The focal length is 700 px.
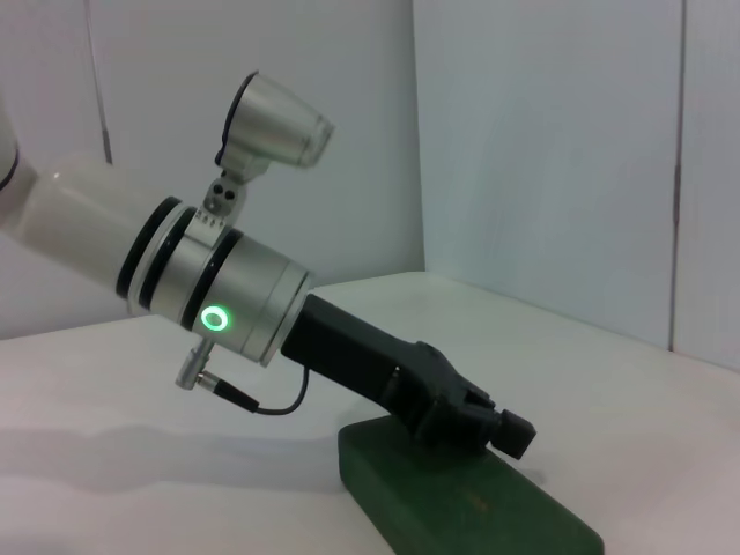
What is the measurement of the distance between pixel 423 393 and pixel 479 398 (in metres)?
0.042

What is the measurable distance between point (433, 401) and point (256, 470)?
145mm

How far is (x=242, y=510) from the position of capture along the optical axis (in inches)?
15.64

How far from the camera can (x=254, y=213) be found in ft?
2.715

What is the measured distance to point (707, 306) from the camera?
1.845ft

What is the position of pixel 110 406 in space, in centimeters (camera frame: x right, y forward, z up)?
(-20.5, 54.2, -9.8)

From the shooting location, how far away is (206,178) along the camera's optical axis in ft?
2.578

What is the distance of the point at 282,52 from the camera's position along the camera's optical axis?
79.8 cm

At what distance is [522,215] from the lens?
0.735 metres

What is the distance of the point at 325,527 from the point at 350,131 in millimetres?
582

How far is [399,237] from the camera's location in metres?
0.943

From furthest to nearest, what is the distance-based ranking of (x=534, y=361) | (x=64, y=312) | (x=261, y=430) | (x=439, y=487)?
1. (x=64, y=312)
2. (x=534, y=361)
3. (x=261, y=430)
4. (x=439, y=487)

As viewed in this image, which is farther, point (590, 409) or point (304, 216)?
point (304, 216)

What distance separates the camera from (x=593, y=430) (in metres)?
0.480

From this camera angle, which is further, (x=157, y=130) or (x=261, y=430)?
(x=157, y=130)

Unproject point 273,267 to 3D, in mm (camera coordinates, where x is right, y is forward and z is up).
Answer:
(-52, 350, 6)

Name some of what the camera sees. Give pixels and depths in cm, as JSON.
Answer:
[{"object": "dark green slab", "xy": [486, 513], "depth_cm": 33.0}]

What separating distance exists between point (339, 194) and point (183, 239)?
55.3cm
